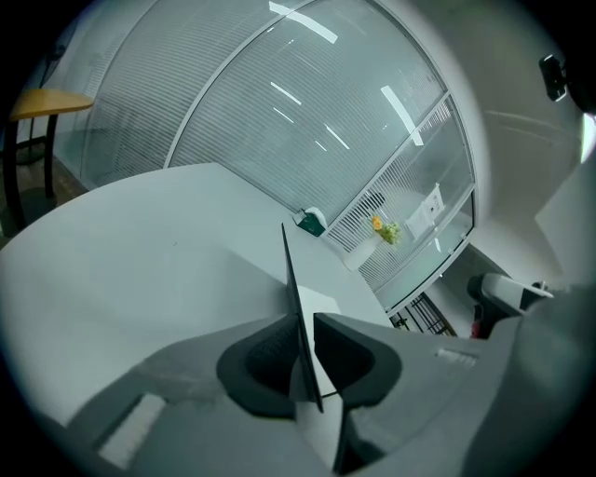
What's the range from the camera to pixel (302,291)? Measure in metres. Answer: 0.287 m
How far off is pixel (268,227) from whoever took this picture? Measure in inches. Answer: 17.6 in
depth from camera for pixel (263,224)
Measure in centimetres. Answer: 44.3 cm
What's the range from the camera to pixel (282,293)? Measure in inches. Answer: 10.4 in
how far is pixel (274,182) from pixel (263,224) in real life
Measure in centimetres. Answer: 40.4 cm
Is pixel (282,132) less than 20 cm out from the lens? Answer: Nope
